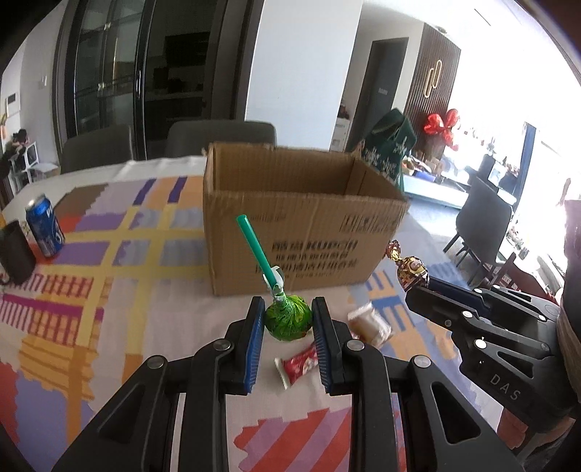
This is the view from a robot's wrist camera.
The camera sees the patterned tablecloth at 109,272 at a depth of 26 cm.
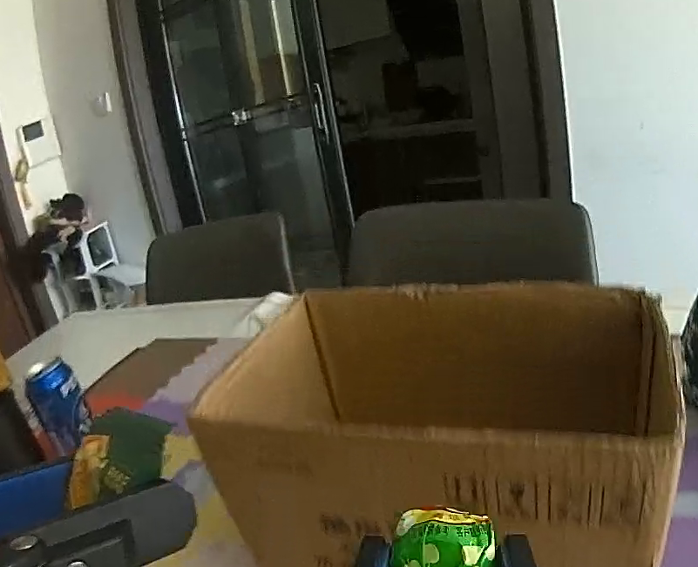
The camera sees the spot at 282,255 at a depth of 101 cm.
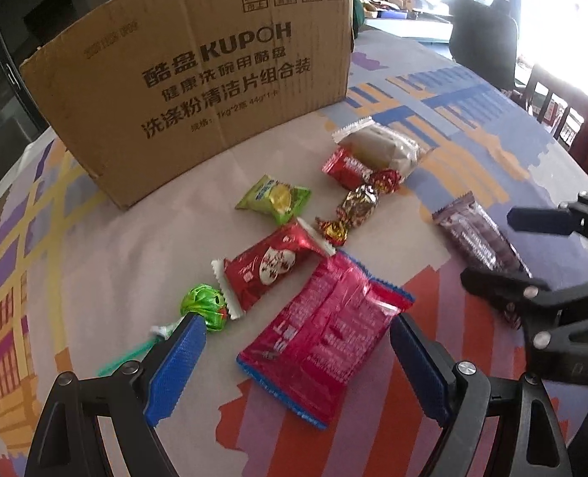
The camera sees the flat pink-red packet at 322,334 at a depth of 11 cm.
